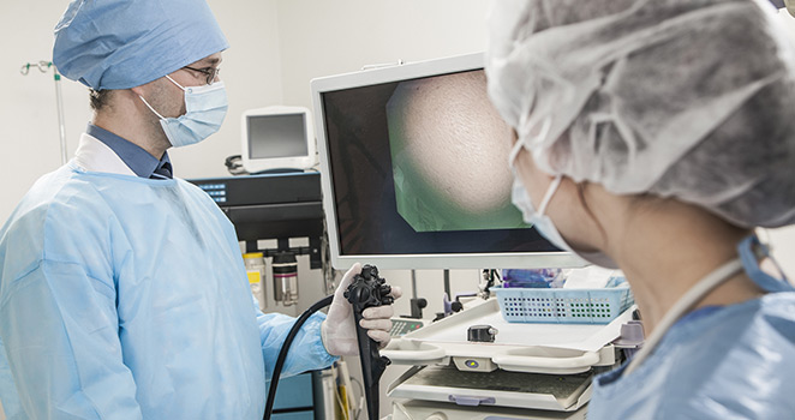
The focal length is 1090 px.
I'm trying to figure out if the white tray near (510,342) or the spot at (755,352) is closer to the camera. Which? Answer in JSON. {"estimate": "spot at (755,352)"}
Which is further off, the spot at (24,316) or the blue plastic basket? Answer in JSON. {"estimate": "blue plastic basket"}
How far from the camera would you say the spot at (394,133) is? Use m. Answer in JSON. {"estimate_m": 2.14}
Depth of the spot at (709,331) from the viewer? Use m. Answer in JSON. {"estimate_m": 1.26}
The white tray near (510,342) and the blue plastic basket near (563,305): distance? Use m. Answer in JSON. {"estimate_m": 0.20}
